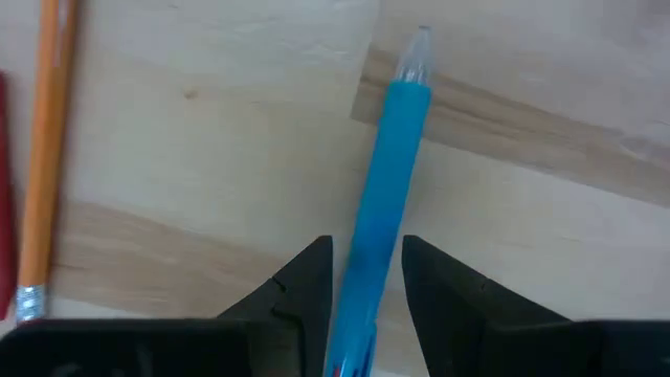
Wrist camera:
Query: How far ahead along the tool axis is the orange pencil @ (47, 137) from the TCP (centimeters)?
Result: 1.0 centimeters
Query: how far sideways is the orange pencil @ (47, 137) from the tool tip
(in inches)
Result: left: 4.0 inches
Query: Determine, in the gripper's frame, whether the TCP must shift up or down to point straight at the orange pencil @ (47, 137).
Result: up
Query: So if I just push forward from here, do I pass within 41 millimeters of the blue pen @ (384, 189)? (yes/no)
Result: yes
